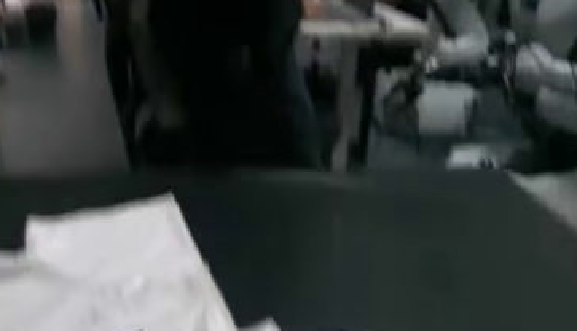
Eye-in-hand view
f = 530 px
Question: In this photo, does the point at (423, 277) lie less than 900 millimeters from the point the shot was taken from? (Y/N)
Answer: Y

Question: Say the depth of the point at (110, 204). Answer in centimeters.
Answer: About 67.5 centimeters

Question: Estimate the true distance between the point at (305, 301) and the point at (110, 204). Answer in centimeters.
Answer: About 31.8 centimeters

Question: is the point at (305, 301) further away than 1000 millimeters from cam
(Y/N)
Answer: N

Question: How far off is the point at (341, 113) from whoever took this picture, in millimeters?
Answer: About 1657 millimeters

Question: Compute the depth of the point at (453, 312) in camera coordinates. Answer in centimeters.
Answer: About 49.1 centimeters

